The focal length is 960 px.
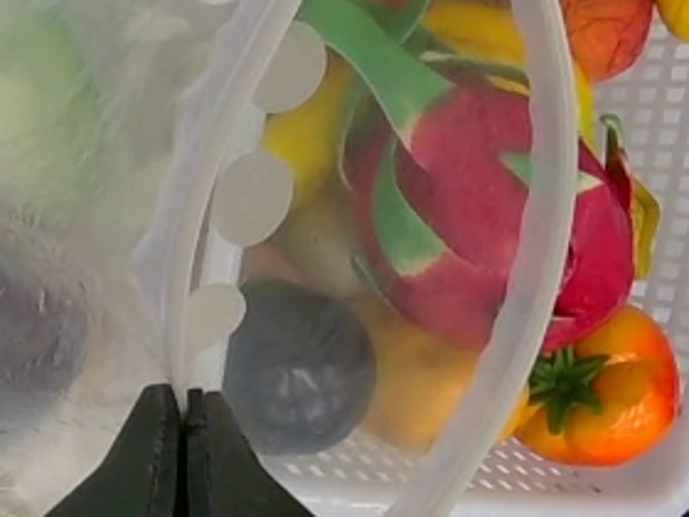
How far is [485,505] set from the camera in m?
0.388

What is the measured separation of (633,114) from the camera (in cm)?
49.1

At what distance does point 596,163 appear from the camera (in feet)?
1.116

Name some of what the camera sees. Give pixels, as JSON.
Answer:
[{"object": "zipper", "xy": [193, 148]}]

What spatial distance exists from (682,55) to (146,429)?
42.2 cm

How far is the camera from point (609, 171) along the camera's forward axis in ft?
1.166

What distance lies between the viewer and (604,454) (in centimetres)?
42.4

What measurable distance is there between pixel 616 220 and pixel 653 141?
0.153 m

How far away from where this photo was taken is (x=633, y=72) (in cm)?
49.3

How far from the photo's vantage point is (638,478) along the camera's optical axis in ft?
1.451

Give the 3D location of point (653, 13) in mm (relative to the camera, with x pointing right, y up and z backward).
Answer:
(136, 109, -454)

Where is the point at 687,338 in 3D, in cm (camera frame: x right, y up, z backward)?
(15.4, -3.7, -46.2)

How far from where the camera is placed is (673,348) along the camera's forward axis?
46.4 centimetres
